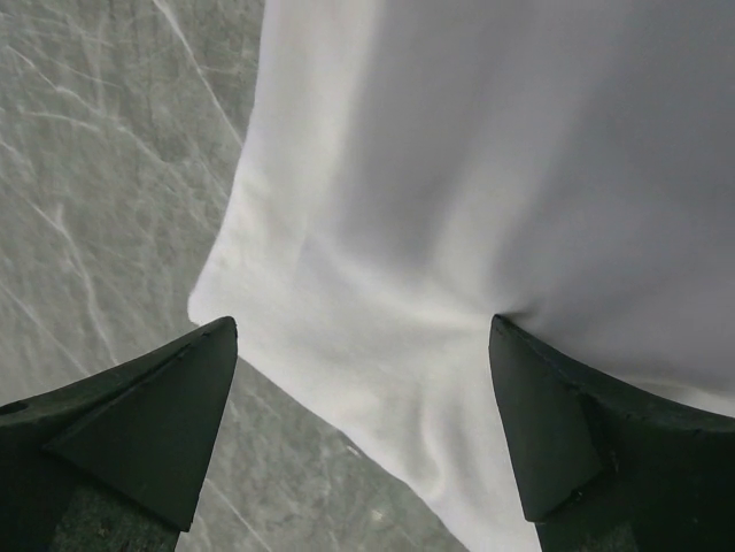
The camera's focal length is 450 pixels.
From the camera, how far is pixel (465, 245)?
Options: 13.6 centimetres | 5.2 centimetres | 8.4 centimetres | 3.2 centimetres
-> 13.6 centimetres
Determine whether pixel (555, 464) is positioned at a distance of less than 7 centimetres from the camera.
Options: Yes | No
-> No
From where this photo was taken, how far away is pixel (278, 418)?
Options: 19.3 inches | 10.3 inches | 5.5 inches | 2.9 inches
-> 10.3 inches
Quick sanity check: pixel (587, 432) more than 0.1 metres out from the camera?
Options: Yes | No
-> No
